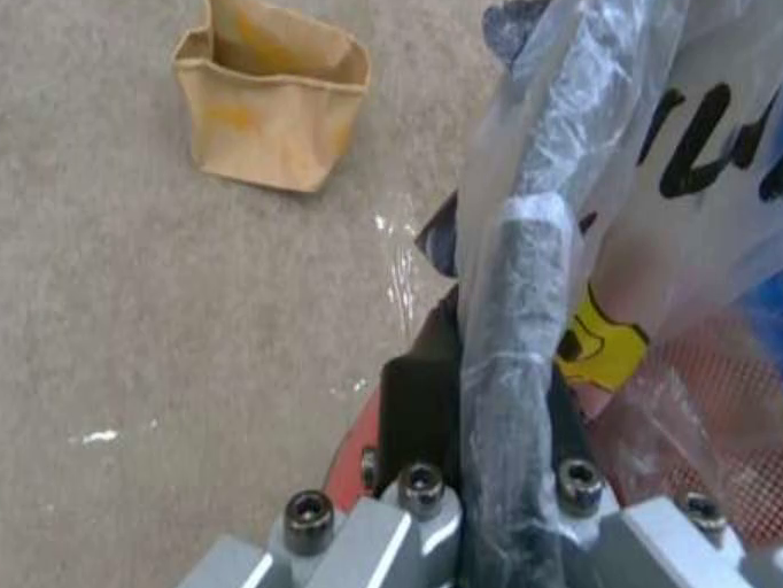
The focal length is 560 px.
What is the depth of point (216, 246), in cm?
49.7
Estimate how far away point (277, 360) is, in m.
0.477
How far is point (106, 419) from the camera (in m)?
0.427
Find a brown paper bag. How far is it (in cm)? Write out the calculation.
Location: (272, 79)
Endpoints: (174, 65), (351, 127)
Apparent span = sqrt((351 - 174)^2 + (127 - 65)^2) = 188 px
Actual span: about 15.2 cm
Depth = focal length * actual span / apparent span = 560 * 15.2 / 188 = 45.3 cm
